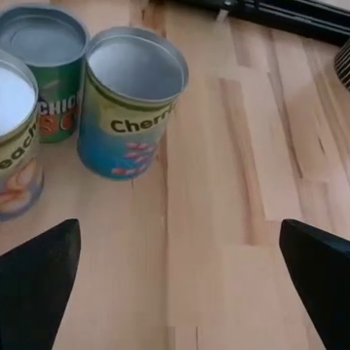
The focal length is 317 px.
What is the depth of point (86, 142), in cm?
24.5
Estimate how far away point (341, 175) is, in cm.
34.6
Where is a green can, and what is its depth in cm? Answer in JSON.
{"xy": [42, 52], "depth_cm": 21.2}
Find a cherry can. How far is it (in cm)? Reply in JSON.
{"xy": [130, 101], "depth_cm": 19.0}
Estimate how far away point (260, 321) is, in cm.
24.1
